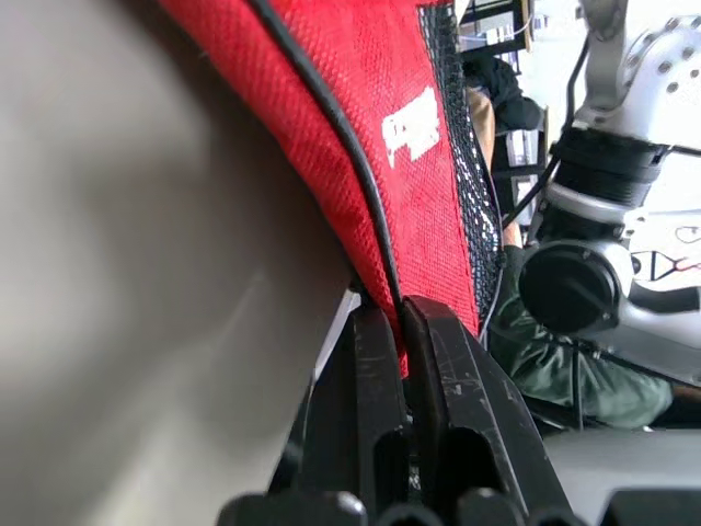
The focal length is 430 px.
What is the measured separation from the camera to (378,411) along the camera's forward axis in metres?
0.063

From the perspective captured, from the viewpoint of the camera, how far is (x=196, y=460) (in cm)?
10.7

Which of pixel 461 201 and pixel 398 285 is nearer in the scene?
pixel 398 285

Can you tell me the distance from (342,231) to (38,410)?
0.219 ft

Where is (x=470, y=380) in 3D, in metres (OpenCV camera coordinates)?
(0.019, 0.018, 0.067)

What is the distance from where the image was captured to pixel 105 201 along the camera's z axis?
0.085 m

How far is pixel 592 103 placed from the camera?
0.801 ft

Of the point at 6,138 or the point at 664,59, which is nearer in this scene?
the point at 6,138

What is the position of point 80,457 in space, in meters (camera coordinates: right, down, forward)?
(-0.055, 0.039, 0.087)

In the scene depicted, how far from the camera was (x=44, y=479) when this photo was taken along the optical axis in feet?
0.270

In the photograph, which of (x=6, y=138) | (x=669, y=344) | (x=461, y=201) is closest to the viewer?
(x=6, y=138)

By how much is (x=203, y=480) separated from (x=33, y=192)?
7.7 centimetres

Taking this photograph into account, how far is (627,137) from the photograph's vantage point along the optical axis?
231 millimetres

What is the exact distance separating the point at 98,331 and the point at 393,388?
6.2cm

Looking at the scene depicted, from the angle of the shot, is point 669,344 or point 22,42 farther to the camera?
point 669,344

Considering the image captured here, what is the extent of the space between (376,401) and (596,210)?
0.233 m

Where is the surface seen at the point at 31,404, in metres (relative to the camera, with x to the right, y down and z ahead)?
(-0.060, 0.026, 0.080)

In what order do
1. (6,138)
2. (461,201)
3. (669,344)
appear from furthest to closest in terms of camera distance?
(669,344), (461,201), (6,138)

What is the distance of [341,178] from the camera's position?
7.5 cm

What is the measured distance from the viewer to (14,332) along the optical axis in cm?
7.6

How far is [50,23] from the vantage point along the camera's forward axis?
0.079m

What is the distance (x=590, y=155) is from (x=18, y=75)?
0.259 m

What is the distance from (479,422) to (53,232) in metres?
0.081
